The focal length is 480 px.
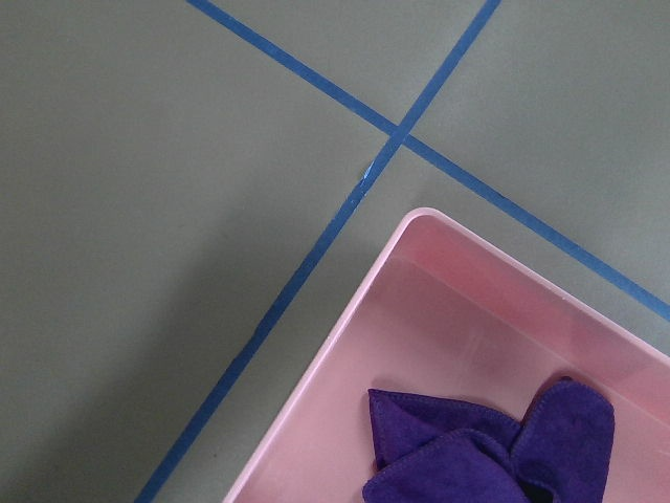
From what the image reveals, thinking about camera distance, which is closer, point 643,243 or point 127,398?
point 127,398

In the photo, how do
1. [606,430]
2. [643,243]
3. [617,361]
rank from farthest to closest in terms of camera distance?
[643,243], [606,430], [617,361]

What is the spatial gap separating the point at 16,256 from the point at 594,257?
0.429 metres

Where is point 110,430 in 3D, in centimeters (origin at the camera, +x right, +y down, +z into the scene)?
(-15.8, 12.6, 33.7)

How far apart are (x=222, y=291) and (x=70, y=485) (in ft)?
0.546

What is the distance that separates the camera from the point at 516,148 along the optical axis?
378 millimetres

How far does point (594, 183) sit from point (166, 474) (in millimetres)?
382

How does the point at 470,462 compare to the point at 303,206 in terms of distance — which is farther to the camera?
the point at 303,206

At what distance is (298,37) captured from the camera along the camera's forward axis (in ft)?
1.258

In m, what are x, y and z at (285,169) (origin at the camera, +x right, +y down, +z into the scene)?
(-0.039, -0.061, 0.368)

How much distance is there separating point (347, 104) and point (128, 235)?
7.58 inches

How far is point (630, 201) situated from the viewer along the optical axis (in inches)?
14.79

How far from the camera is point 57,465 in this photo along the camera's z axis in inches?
13.10

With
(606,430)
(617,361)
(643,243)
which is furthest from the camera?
(643,243)

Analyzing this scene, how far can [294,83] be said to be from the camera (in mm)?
378

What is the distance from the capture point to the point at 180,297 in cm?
35.2

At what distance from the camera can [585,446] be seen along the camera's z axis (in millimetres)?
336

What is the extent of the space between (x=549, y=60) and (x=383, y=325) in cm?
25.2

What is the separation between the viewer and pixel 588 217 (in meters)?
0.373

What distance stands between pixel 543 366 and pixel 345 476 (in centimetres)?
16.3

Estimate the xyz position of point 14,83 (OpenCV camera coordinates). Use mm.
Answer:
(-246, -127, 368)

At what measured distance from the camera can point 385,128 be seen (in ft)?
1.235

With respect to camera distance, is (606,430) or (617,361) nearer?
(617,361)
